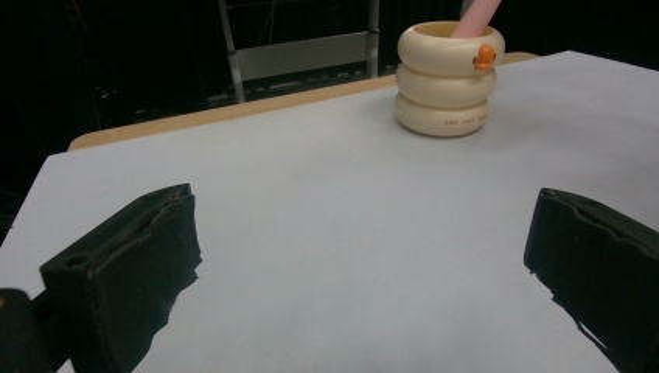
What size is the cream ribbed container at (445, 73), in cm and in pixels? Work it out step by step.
Actual size ≈ 9.4 cm
Edge pixels: (396, 76), (494, 81)
Apparent size = √((494 - 396)² + (81 - 76)²) = 98 px
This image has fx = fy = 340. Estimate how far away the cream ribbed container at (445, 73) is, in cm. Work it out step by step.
Depth = focal length · actual size / apparent size = 340 · 9.4 / 98 = 32.6 cm
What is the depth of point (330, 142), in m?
0.36
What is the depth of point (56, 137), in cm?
107.5
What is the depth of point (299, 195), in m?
0.28
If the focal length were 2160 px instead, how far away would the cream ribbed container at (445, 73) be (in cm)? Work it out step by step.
Depth = focal length · actual size / apparent size = 2160 · 9.4 / 98 = 207.2 cm
